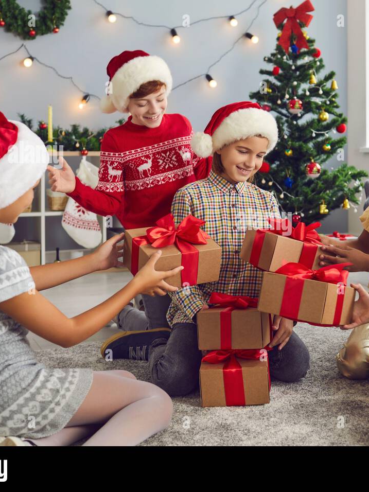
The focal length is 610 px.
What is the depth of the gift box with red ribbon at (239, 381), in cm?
175.7
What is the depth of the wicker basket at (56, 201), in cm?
427.0
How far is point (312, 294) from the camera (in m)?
1.592
